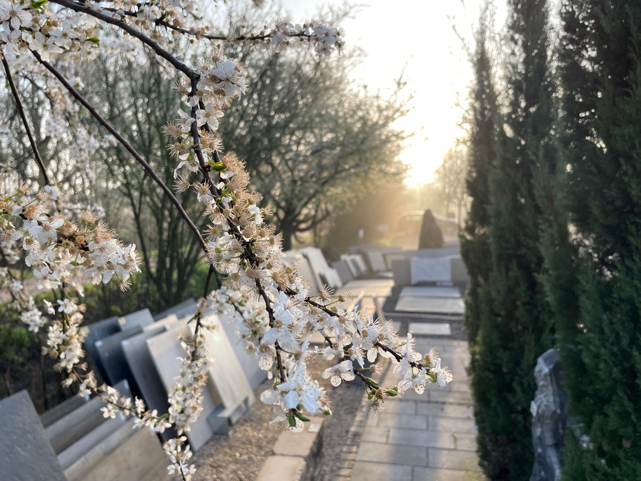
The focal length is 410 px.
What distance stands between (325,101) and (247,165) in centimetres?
225

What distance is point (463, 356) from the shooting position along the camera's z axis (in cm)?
525

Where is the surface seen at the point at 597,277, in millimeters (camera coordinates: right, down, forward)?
(1330, 179, 1984)

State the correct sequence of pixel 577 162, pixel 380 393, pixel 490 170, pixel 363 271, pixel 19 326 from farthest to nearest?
pixel 363 271 → pixel 19 326 → pixel 490 170 → pixel 577 162 → pixel 380 393

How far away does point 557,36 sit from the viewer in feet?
7.58

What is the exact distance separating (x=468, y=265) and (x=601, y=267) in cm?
243

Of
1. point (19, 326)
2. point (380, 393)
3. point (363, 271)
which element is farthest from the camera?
point (363, 271)

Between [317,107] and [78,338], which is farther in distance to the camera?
[317,107]

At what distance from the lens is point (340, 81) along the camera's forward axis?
7965mm

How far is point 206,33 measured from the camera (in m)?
1.88

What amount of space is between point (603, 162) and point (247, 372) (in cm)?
376

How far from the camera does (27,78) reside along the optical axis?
210 cm

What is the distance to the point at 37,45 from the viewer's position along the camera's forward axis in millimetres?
1379

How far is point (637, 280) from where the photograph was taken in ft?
5.73

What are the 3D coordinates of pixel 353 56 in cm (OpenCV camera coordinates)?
(65, -358, 805)

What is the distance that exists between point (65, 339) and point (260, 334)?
1195 millimetres

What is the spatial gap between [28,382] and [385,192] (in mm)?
16000

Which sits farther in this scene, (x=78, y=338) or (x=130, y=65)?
(x=130, y=65)

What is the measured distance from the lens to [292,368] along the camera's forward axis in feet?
2.99

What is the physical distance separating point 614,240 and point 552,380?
0.96 meters

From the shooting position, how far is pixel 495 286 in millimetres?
3033

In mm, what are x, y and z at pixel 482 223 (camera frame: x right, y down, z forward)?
(1684, -180, 4305)
